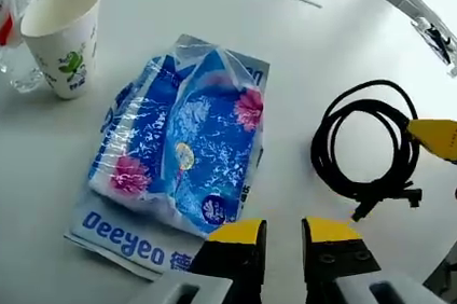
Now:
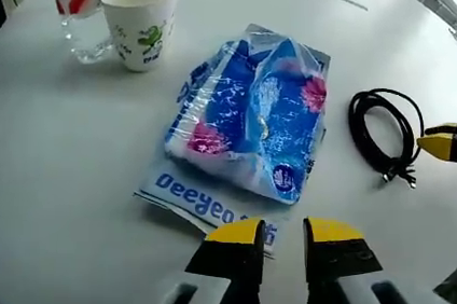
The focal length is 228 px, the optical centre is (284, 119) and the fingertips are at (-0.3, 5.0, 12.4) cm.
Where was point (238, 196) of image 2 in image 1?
[166, 231]
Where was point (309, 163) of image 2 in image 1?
[244, 189]
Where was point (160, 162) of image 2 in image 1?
[87, 199]
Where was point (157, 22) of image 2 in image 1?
[74, 46]
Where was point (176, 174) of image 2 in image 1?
[103, 211]
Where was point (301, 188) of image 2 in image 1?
[235, 218]
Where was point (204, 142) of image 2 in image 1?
[125, 177]
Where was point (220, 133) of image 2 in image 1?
[143, 164]
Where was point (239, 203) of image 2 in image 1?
[168, 239]
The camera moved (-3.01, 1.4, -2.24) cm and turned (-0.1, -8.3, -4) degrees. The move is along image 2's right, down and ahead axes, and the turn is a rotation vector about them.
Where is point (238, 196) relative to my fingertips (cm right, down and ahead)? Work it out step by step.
Match in image 1: (166, 231)
Lens distortion: too large to triangulate
Depth ≈ 15.5 cm
Right of the camera ≈ -3.3 cm
Down from the camera ≈ 5.5 cm
From the fingertips = (right, down, depth) - fingertips = (-3.3, 5.5, 15.5) - (-0.3, 5.0, 12.4) = (-3.0, 0.5, 3.1) cm
Between the fingers? no
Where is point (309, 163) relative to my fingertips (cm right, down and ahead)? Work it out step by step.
Match in image 1: (244, 189)
Lens distortion: small
With the camera's turn undone = (244, 189) rotated by (0.1, 8.3, 4) degrees = (273, 186)
Disparity in x = 273 - 309 = -36 px
Pixels from centre = 273 - 284 = -11 px
Depth = (focal length × move right - pixels from centre × move ahead) / disparity = (228 × (-3.01) - (-11) × (-2.24)) / (-36) = (-686.28 - 24.64) / (-36) = -710.92 / (-36) = 19.7 cm
Right of the camera = (x - centre x) × depth / focal length = (309 - 284) × 19.7 / 228 = 2.2 cm
Down from the camera = (y - centre y) × depth / focal length = (163 - 119) × 19.7 / 228 = 3.8 cm
From the fingertips = (right, down, depth) - fingertips = (2.2, 3.8, 19.7) - (-0.3, 5.0, 12.4) = (2.5, -1.2, 7.3) cm
Between the fingers? no
